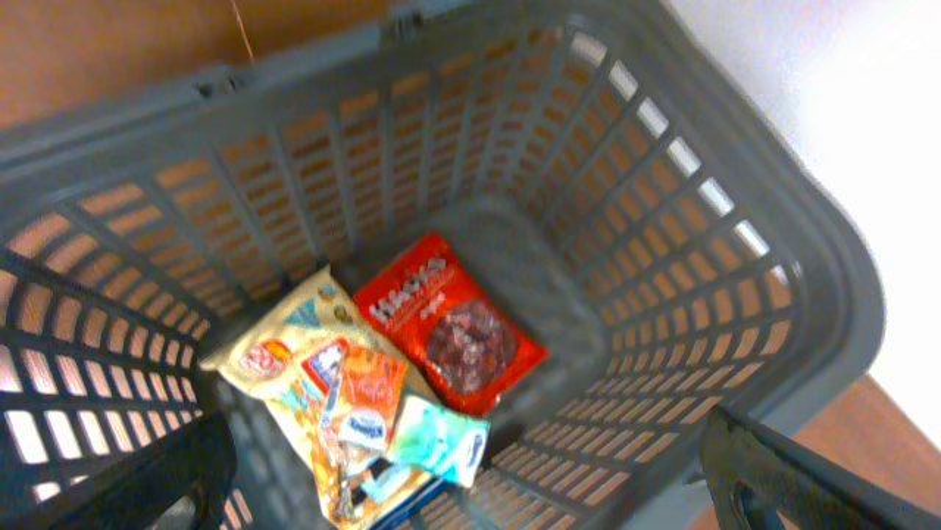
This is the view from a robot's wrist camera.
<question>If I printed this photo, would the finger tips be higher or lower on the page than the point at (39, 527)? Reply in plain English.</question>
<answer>In the photo, the finger tips appear higher than the point at (39, 527).</answer>
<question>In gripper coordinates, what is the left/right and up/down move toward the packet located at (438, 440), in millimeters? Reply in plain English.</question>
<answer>To line the gripper up with the packet located at (438, 440) in its own frame, it should move 26 mm to the left and 216 mm down.</answer>
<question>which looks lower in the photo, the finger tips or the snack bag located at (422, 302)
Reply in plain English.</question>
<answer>In the photo, the finger tips appear lower than the snack bag located at (422, 302).</answer>
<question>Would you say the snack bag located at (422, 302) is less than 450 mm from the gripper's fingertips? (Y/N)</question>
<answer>Y.</answer>
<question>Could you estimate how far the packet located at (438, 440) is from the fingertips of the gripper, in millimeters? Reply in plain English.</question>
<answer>That's about 298 mm.</answer>
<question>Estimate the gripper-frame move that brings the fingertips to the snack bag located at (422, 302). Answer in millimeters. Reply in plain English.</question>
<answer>It's 46 mm to the left, 153 mm down and 312 mm forward in the gripper's frame.</answer>
